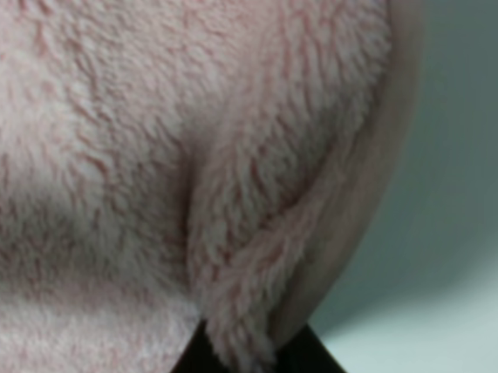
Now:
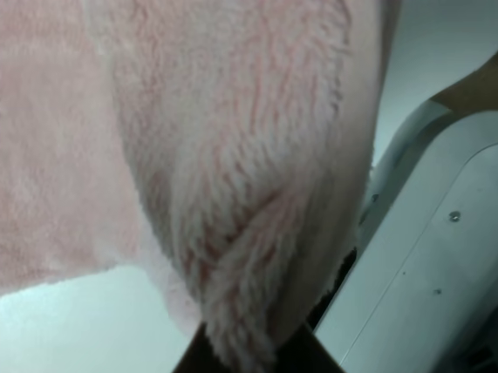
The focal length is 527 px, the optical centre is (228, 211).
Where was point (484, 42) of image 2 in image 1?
out of view
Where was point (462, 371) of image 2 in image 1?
out of view
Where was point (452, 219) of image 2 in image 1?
out of view
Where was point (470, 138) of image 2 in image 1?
out of view
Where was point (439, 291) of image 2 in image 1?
out of view
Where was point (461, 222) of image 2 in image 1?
out of view
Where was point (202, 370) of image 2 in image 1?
on the gripper
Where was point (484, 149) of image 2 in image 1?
out of view
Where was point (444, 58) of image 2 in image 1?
out of view
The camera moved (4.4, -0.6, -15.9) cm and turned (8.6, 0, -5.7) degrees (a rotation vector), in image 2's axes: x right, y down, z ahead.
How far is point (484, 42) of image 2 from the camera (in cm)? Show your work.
In image 1: out of view, so can't triangulate
Depth by eye ≈ 24.8 cm
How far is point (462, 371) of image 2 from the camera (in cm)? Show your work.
In image 1: out of view, so can't triangulate
Depth by eye ≈ 41.8 cm
